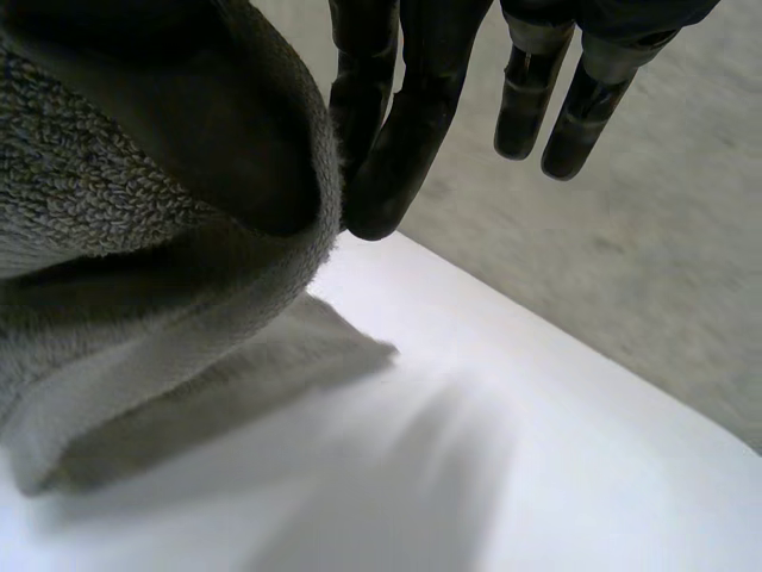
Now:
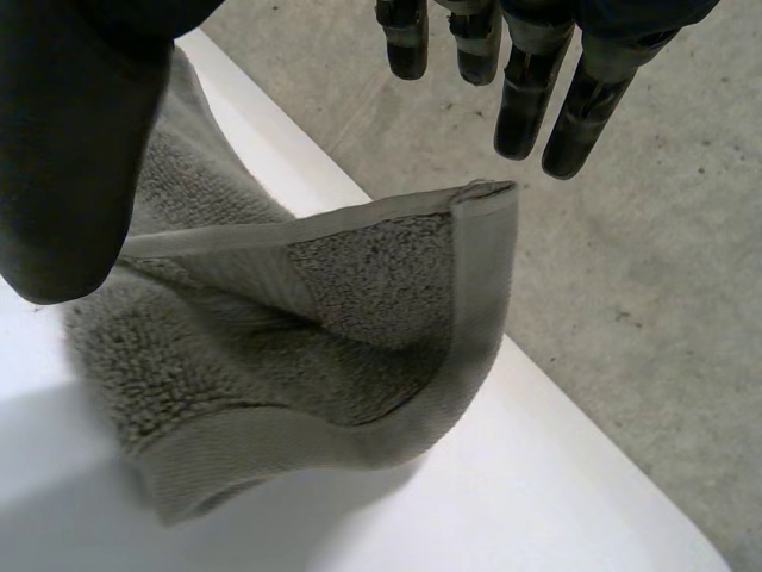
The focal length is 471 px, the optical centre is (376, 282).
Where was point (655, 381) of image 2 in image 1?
[650, 300]
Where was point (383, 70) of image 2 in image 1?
[323, 74]
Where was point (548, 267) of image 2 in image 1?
[521, 217]
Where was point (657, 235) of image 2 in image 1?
[615, 159]
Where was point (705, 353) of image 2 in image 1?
[690, 260]
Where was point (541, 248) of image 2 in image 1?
[510, 201]
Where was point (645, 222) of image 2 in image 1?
[601, 150]
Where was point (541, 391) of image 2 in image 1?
[539, 335]
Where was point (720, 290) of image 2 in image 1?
[688, 195]
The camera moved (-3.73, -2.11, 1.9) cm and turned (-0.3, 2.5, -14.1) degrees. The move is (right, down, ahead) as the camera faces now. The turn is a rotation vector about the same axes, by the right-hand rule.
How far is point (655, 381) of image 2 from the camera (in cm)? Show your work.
Same point in image 1: (650, 300)
Lens distortion: small
Corrected for the turn = (650, 300) rotated by (0.3, -2.5, 14.1) degrees = (611, 359)
Shift in x = 611 - 655 = -44 px
Pixels from centre = 611 - 376 = 235 px
Depth = (focal length * move right - pixels from centre * move ahead) / shift = (471 * (-3.73) - 235 * 1.9) / (-44) = (-1756.83 - 446.5) / (-44) = -2203.33 / (-44) = 50.1 cm
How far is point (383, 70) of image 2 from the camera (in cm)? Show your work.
Same point in image 1: (323, 74)
Lens distortion: small
Corrected for the turn = (323, 74) rotated by (0.3, -2.5, 14.1) degrees = (355, 61)
Shift in x = 355 - 383 = -28 px
Pixels from centre = 355 - 376 = -21 px
Depth = (focal length * move right - pixels from centre * move ahead) / shift = (471 * (-3.73) - (-21) * 1.9) / (-28) = (-1756.83 - (-39.9)) / (-28) = -1716.93 / (-28) = 61.3 cm
